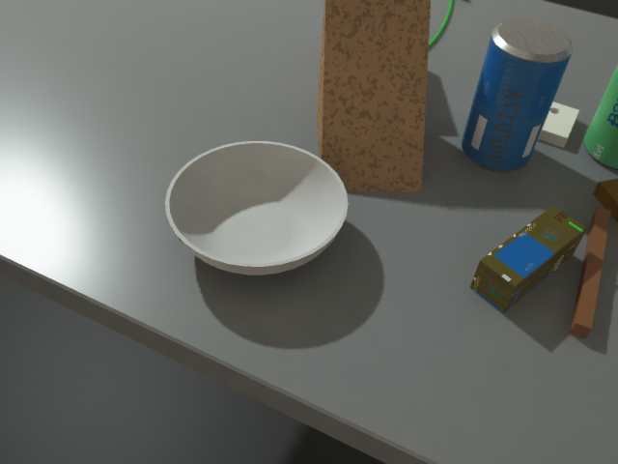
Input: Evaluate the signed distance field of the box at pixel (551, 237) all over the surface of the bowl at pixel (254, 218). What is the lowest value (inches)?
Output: roughly 4 in
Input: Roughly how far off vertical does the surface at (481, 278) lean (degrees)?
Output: roughly 0°
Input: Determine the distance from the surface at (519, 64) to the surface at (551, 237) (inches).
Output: roughly 6 in
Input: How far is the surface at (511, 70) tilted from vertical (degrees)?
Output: roughly 0°
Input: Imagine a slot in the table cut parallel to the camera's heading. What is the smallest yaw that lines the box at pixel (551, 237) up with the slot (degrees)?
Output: roughly 46°
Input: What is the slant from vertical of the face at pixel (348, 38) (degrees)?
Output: roughly 38°
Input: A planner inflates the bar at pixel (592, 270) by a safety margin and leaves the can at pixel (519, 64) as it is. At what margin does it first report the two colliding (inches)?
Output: roughly 3 in
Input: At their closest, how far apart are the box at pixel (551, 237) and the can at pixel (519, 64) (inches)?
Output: roughly 3 in
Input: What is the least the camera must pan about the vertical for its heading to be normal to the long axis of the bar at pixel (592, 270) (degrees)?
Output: roughly 66°
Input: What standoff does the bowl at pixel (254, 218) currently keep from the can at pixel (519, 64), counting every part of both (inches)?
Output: roughly 6 in
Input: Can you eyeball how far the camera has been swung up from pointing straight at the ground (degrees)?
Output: roughly 44°
